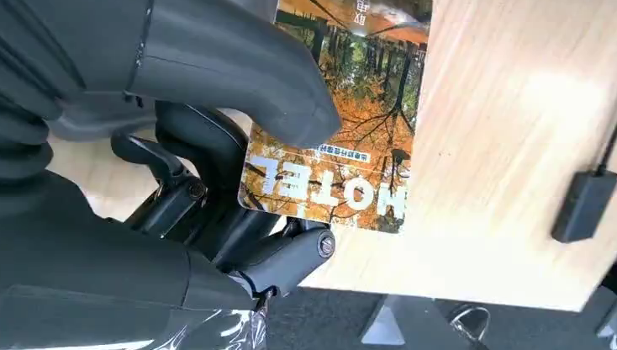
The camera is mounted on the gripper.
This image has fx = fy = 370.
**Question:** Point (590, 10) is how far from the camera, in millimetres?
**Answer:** 271 millimetres or so.

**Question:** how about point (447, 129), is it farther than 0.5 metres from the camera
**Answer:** no

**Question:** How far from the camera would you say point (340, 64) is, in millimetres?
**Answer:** Somewhere near 122 millimetres.

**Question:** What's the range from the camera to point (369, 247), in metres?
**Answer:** Close to 0.261 metres.

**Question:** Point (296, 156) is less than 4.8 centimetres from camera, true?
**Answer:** no

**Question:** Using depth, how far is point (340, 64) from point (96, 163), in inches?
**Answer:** About 5.1 inches, straight-line.

